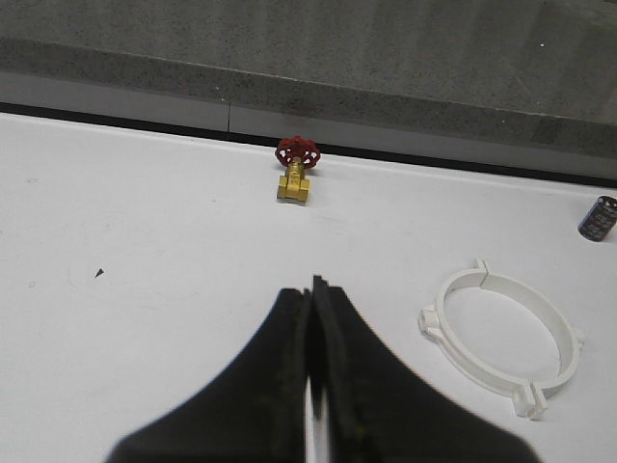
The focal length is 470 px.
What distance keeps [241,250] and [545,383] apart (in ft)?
0.928

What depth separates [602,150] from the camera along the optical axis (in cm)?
59.3

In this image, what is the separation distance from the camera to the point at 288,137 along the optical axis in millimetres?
597

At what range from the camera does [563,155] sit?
0.604m

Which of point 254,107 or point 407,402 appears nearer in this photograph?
point 407,402

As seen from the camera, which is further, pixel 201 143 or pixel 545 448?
pixel 201 143

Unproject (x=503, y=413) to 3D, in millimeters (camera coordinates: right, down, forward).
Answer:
(151, 158, 371)

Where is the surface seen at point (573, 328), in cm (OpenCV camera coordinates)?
(23.9, 10.7, 43.3)

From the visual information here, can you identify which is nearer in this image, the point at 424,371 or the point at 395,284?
the point at 424,371

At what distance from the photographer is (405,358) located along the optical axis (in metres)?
0.395

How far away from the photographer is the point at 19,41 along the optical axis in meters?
0.509

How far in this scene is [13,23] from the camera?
532mm

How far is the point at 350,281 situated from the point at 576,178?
0.381 m

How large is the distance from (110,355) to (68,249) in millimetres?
121

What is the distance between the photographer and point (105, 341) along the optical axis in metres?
0.365

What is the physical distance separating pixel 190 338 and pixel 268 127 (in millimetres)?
294

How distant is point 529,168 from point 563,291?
202 millimetres

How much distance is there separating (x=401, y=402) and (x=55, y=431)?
32.2 cm

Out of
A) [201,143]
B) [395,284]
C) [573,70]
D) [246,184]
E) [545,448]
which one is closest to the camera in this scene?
[545,448]

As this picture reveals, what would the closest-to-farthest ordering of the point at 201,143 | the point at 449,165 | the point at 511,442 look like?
1. the point at 511,442
2. the point at 201,143
3. the point at 449,165

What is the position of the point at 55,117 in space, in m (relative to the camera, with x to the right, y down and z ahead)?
(-0.306, -0.112, 0.575)

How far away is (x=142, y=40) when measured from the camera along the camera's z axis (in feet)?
1.803

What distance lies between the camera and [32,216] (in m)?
0.451
